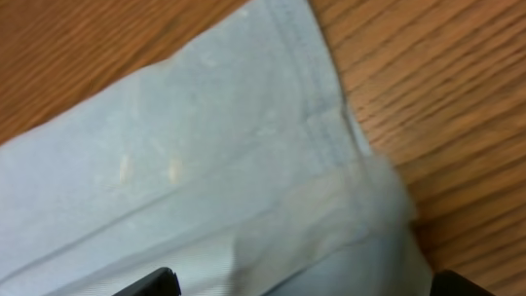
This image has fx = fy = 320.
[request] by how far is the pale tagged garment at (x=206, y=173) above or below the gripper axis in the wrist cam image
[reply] 0.5cm up
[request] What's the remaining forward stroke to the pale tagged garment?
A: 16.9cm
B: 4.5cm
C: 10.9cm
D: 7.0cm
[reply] D
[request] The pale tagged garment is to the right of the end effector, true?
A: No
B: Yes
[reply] A
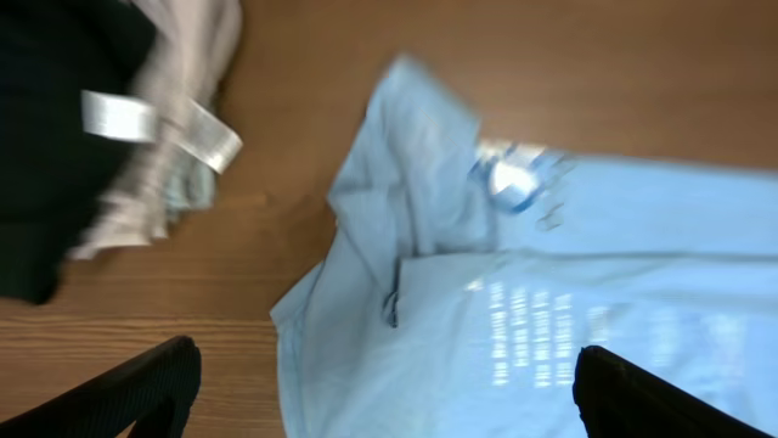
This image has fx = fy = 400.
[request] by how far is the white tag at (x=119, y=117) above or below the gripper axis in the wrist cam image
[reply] 1.9cm up
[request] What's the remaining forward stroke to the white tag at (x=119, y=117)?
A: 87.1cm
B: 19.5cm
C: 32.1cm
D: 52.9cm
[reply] B
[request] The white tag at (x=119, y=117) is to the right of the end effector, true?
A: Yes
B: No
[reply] B
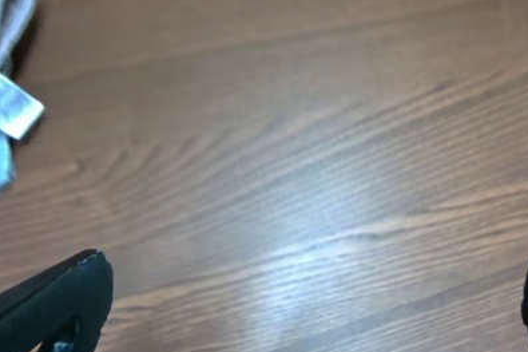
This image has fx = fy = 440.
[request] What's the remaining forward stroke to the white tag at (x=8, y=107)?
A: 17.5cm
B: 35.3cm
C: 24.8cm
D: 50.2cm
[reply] C
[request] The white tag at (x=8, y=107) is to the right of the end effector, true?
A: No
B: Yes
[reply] A
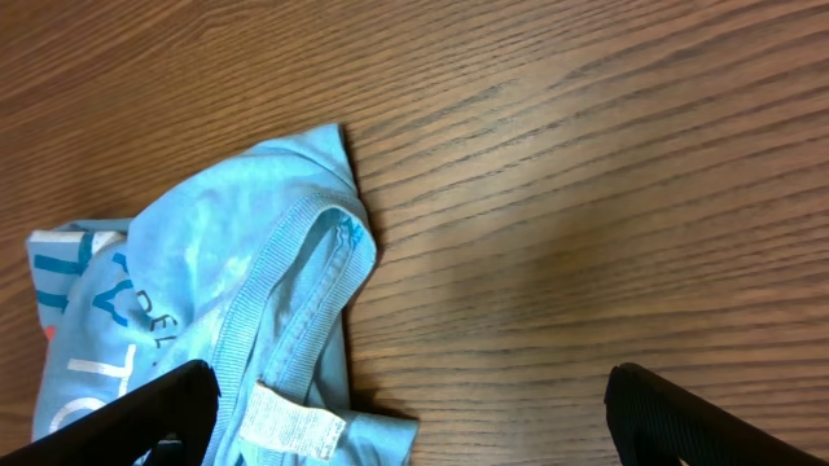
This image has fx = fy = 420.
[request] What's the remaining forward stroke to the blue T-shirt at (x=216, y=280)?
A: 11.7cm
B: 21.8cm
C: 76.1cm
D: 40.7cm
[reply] A
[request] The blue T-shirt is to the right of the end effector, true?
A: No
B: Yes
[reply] A
